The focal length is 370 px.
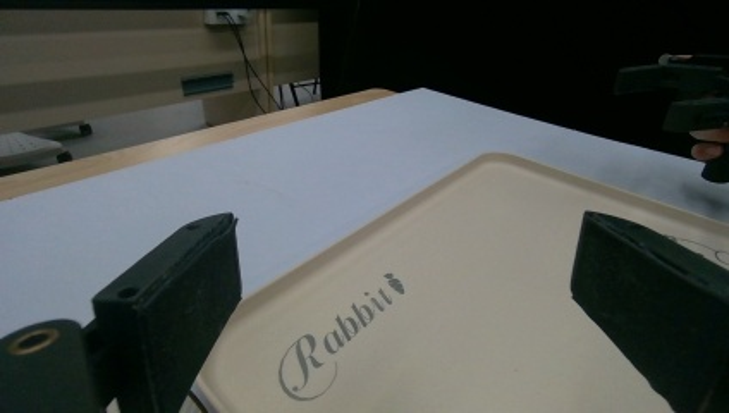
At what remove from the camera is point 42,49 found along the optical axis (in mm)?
1014

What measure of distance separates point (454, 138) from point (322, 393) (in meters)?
0.386

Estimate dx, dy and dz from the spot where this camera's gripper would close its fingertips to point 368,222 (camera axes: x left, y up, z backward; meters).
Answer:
(0.006, -0.006, -0.165)

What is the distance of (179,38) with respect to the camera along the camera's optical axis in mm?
1280

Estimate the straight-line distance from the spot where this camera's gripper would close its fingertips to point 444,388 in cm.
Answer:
11.0

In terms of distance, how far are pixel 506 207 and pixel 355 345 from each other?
207 mm

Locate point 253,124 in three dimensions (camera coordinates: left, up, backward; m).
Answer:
(0.153, 0.114, -0.523)

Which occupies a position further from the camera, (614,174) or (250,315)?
(614,174)

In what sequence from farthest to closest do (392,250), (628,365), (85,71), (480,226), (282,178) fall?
1. (85,71)
2. (282,178)
3. (480,226)
4. (392,250)
5. (628,365)

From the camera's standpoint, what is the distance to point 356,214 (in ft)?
1.020

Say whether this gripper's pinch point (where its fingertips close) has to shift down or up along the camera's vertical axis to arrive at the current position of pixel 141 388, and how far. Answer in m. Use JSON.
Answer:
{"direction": "down", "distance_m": 0.023}

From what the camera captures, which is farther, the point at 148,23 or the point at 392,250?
the point at 148,23

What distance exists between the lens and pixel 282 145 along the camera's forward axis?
0.420 meters

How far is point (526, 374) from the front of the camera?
0.624ft

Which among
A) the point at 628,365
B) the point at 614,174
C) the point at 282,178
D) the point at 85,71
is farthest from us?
the point at 85,71

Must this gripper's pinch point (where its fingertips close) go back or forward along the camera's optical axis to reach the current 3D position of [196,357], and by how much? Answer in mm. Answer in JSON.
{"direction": "back", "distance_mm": 40}

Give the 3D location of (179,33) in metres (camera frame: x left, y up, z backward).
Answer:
(0.631, 0.594, -1.273)

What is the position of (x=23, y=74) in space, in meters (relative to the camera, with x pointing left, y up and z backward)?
(0.921, 0.355, -1.003)

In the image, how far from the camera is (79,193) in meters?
0.302

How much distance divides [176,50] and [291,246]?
1312mm

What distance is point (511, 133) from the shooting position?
1.713ft

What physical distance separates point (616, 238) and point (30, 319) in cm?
26.5

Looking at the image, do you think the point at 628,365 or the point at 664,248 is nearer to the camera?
the point at 664,248

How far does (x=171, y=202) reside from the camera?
0.303 meters

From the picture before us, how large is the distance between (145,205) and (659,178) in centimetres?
53.0

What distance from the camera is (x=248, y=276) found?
0.783 ft

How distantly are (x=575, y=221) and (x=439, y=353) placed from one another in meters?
0.206
